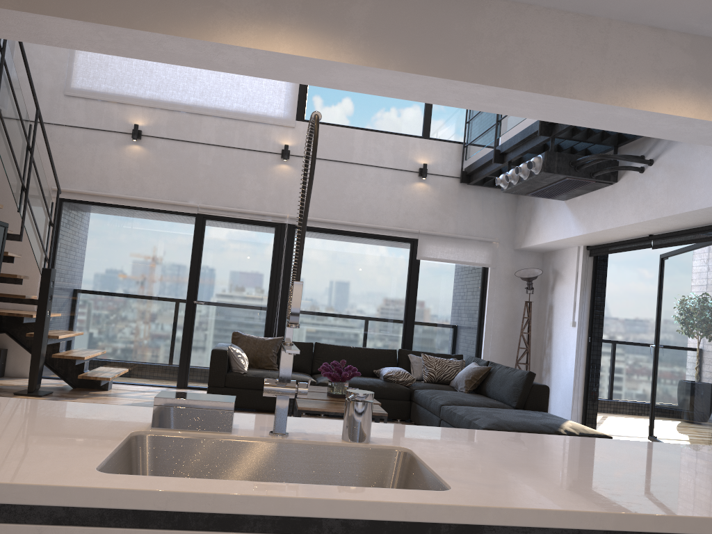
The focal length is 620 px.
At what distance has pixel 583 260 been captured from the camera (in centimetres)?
688

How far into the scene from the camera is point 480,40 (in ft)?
9.95

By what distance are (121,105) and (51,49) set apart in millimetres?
976

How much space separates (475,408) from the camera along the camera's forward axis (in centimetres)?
507

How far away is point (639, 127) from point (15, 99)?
15.0 feet

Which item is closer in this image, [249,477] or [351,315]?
[249,477]

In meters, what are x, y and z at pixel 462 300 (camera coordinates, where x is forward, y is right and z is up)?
(7.76, 1.33, -0.30)

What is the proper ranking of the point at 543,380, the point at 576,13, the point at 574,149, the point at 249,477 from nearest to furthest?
the point at 249,477 < the point at 576,13 < the point at 574,149 < the point at 543,380

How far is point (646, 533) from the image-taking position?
1.22 m

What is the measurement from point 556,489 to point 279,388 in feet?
2.33

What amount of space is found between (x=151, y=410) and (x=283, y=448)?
0.47 meters

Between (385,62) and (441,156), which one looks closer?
(385,62)

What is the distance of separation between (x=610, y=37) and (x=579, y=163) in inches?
94.1

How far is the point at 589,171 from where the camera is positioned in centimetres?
559

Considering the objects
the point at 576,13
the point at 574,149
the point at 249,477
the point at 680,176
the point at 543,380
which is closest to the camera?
the point at 249,477

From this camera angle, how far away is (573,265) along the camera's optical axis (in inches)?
278

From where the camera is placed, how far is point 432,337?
7673 millimetres

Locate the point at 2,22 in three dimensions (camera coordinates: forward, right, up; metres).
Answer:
(2.83, -1.62, 1.17)

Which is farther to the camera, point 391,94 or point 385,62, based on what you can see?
point 391,94

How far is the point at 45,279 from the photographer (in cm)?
587

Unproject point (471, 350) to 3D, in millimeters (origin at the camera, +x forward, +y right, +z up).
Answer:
(7741, 1445, -933)

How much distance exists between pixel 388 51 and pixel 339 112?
187 inches

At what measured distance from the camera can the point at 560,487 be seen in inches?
53.2
